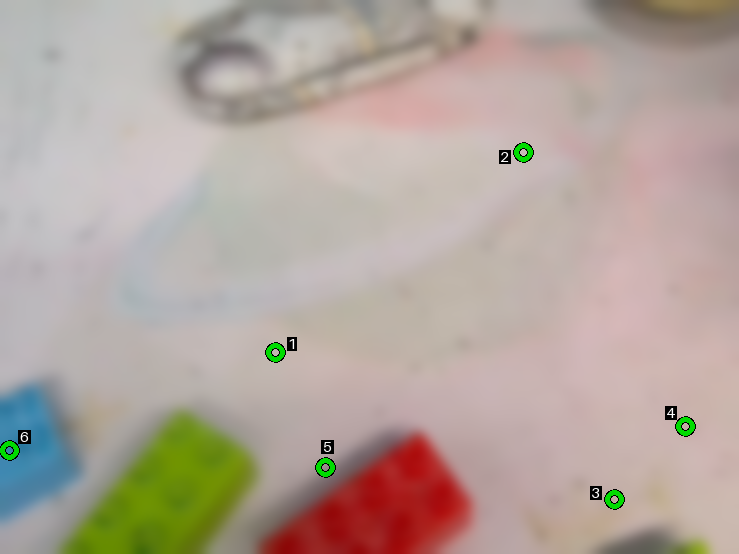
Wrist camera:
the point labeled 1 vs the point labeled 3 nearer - The point labeled 3.
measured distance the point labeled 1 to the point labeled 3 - 142 millimetres.
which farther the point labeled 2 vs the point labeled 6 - The point labeled 2.
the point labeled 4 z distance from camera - 278 millimetres.
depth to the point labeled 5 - 289 millimetres.
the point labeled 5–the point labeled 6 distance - 106 millimetres.
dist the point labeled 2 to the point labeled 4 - 145 millimetres.
